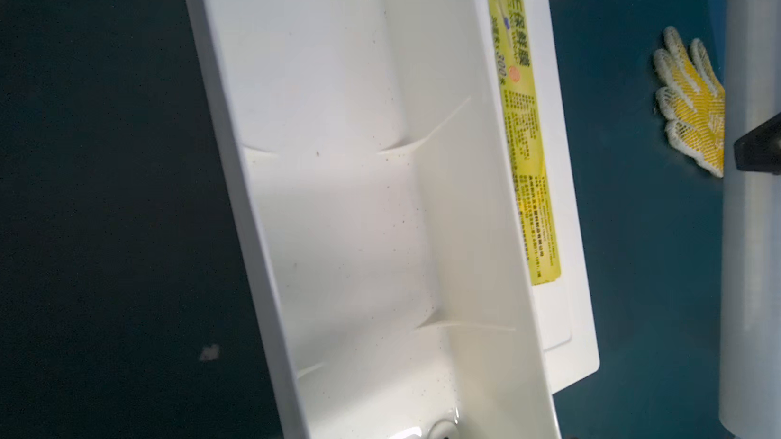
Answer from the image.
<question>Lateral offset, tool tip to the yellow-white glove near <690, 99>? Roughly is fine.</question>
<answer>From here, 28 cm to the right.</answer>
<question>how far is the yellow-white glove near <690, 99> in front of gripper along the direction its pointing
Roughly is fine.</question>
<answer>Still 32 cm.</answer>
